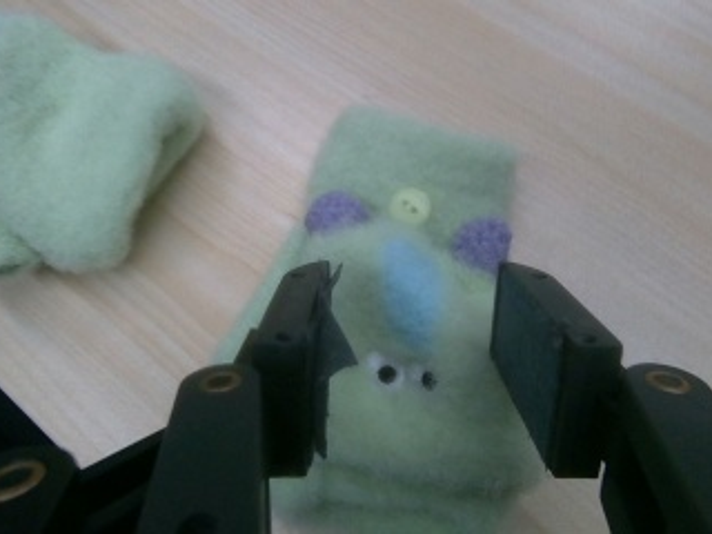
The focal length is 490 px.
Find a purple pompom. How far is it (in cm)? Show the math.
Pixel: (481, 239)
Endpoints: (454, 234), (508, 249)
Size in the image = √((508 - 454)² + (249 - 234)²) = 56 px
Real size ≈ 1.5 cm
Distance = focal length · real size / size in the image = 490 · 1.5 / 56 = 13.1 cm
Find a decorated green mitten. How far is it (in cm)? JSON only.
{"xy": [426, 470], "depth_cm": 10.1}
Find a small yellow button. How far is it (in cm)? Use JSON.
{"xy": [410, 205], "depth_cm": 13.8}
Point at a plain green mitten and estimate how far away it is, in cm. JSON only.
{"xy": [50, 127], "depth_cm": 14.4}
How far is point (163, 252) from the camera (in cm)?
15.4
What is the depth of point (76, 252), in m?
0.14
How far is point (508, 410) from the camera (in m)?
0.11
